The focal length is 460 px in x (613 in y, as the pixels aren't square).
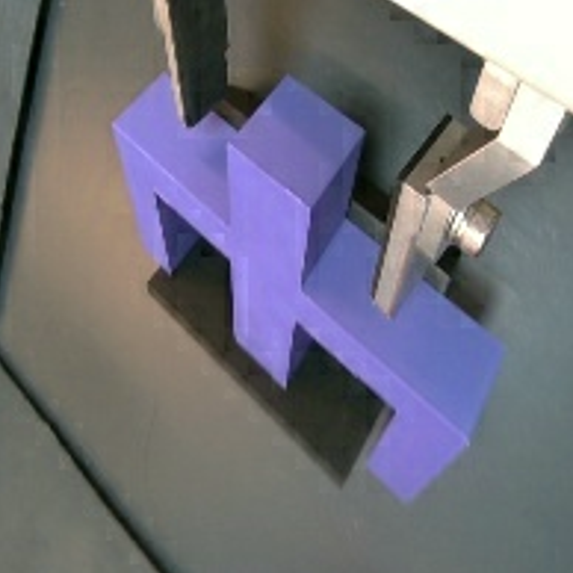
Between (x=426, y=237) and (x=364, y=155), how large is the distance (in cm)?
11.3

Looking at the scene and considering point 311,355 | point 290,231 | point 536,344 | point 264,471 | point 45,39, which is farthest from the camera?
point 45,39

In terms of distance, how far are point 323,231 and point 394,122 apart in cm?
7.9

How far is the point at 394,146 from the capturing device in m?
0.209

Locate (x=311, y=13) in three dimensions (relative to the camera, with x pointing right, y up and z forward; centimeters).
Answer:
(1.2, 9.6, 21.5)

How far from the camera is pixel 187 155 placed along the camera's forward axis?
17.7 centimetres

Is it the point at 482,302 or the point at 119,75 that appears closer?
the point at 482,302

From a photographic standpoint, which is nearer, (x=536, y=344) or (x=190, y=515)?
(x=536, y=344)

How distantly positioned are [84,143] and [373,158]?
0.606 ft

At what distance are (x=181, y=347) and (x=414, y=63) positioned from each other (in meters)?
0.173

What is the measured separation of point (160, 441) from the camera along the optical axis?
0.967 feet

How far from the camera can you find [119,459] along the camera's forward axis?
1.030ft

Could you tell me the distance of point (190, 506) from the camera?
29.2 cm

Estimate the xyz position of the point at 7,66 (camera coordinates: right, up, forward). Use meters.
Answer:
(-0.177, 0.105, 0.281)

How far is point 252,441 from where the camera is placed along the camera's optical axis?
0.868 ft

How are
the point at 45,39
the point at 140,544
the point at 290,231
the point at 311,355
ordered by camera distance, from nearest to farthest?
the point at 290,231, the point at 311,355, the point at 45,39, the point at 140,544

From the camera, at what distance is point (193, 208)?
0.573 feet

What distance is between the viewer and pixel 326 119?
14.4 cm

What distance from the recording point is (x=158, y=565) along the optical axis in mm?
313

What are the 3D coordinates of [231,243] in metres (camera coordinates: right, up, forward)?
(-0.020, 0.012, 0.169)

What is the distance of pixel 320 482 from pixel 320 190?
155 millimetres

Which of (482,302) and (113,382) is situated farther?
(113,382)

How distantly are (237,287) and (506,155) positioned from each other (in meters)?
0.119
